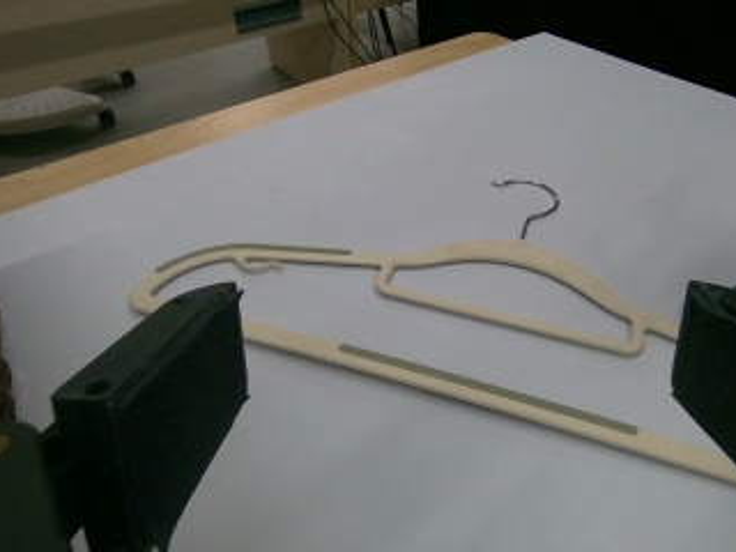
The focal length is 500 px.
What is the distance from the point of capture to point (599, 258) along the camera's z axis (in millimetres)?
312

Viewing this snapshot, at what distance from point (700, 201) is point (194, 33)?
54.81 inches

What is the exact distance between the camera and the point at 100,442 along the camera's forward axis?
0.06 m

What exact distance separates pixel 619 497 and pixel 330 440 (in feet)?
0.42

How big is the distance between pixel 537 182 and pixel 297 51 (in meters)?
1.79

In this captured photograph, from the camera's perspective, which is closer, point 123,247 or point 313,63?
point 123,247

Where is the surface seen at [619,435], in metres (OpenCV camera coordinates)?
(0.117, 0.074, 0.223)

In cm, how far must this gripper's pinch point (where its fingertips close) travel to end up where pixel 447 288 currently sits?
18.9

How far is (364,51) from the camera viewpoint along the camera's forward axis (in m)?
1.76

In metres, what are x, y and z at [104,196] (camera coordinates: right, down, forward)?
(-0.194, -0.059, 0.385)

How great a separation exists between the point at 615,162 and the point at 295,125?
27.9 cm

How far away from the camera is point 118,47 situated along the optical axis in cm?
129.9

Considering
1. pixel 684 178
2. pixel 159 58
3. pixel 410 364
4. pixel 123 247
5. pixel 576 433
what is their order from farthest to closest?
pixel 159 58 → pixel 684 178 → pixel 123 247 → pixel 410 364 → pixel 576 433

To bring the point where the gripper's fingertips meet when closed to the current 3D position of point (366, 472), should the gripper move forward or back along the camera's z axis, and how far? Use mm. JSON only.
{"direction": "forward", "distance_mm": 107}

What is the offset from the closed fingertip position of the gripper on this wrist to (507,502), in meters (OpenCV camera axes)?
(0.040, 0.088, 0.093)

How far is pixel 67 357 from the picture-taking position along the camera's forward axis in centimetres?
27.6

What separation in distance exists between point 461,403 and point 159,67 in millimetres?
2300

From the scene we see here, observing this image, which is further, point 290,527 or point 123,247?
point 123,247

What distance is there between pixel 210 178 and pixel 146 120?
161.6 cm

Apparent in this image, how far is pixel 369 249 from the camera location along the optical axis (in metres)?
0.33

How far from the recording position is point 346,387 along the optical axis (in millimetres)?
252

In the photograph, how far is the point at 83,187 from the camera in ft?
1.29

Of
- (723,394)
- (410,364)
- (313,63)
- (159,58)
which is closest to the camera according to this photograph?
(723,394)

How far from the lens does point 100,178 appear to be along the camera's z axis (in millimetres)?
440

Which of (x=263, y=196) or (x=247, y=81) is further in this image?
(x=247, y=81)

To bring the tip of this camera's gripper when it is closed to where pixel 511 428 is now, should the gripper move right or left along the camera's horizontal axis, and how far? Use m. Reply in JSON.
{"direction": "right", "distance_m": 0.049}

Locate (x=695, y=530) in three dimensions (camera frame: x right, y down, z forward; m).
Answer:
(0.133, 0.104, 0.191)
